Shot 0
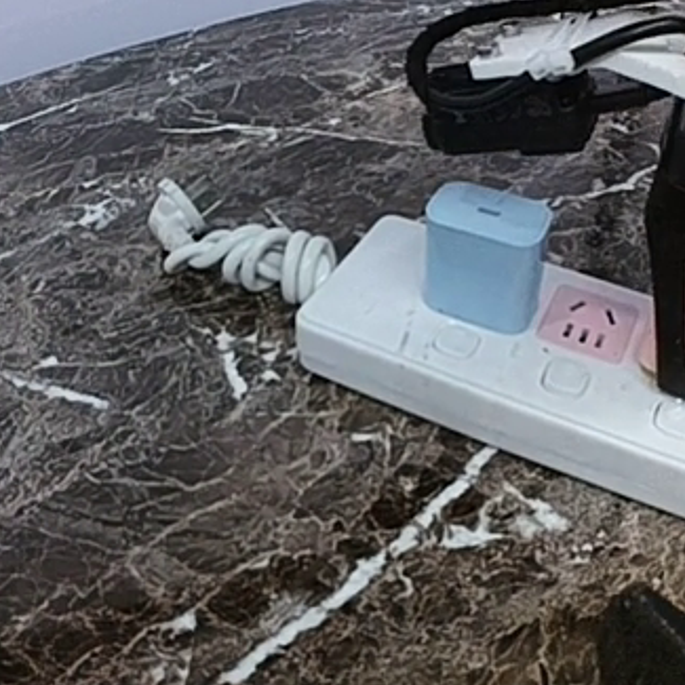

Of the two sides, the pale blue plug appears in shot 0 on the right.
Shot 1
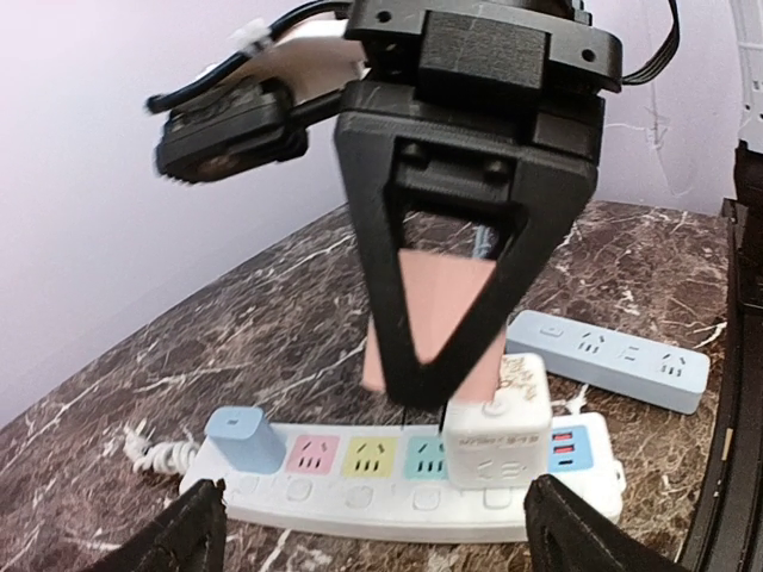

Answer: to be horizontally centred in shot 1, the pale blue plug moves right.
